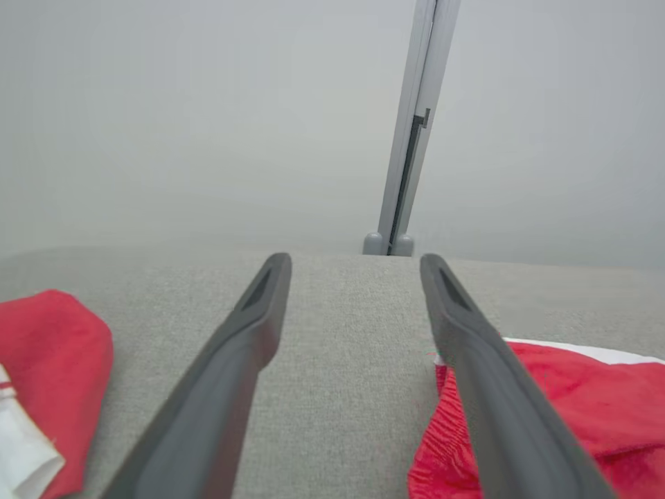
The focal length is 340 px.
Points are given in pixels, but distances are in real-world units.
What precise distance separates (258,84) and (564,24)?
0.517m

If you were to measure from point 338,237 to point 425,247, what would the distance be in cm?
19.3

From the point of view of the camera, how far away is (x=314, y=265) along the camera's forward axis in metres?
0.388

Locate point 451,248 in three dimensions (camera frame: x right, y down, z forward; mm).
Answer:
(263, -2, 730)

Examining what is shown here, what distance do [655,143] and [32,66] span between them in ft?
3.693

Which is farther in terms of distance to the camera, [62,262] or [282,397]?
[62,262]

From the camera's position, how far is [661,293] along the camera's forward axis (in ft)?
1.246

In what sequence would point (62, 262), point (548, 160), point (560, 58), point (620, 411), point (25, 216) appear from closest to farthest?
point (620, 411), point (62, 262), point (560, 58), point (548, 160), point (25, 216)

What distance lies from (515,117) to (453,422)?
1.940 feet

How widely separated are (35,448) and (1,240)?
760 mm

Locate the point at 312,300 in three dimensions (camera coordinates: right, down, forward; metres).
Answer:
(-0.019, 0.048, 0.326)

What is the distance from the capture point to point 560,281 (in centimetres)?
38.6

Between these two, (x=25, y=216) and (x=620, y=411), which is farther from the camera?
(x=25, y=216)

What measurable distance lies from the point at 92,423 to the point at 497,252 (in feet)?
2.433

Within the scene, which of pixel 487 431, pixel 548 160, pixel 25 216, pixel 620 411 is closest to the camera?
pixel 487 431

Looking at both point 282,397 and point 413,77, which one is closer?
point 282,397

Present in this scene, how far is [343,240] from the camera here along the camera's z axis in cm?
72.1

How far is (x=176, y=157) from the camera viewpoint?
629 millimetres

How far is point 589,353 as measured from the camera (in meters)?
0.272

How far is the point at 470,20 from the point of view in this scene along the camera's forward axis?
50.6cm

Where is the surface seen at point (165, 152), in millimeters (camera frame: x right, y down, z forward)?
(-295, -173, 623)

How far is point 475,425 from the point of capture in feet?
0.218

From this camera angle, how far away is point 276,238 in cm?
71.9
